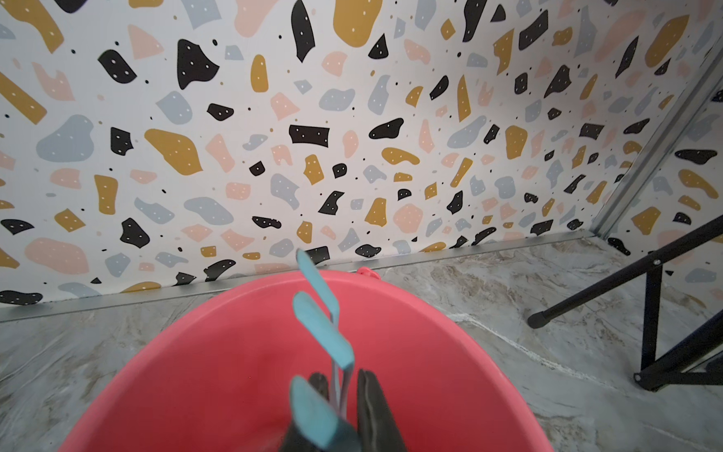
Query: Identify the one closer to the camera: the spot at (50, 399) or the spot at (156, 305).
Result: the spot at (50, 399)
Query: I want to know how far the spot at (59, 407) is from the camera.
Result: about 25.6 cm
Query: I want the one farther from the camera, the spot at (457, 213) or the spot at (126, 104).
Result: the spot at (457, 213)
Query: Depth estimate for the spot at (153, 377), please.
Result: about 13.5 cm
